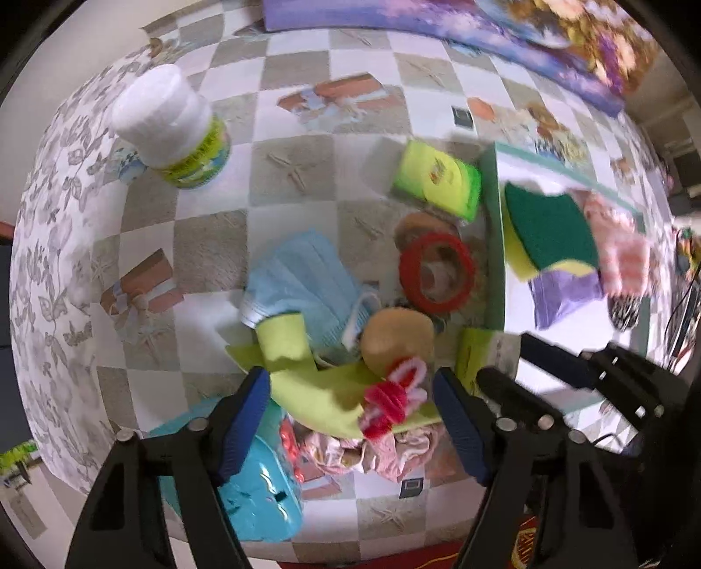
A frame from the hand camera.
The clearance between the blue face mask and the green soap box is 2.3 inches.
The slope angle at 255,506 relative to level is 7 deg.
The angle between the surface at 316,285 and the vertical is 81 deg.
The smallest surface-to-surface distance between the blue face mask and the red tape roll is 0.7 inches.
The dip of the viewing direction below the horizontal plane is 85 deg.
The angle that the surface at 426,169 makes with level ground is 2 deg.
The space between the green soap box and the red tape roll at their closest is 0.5 inches.
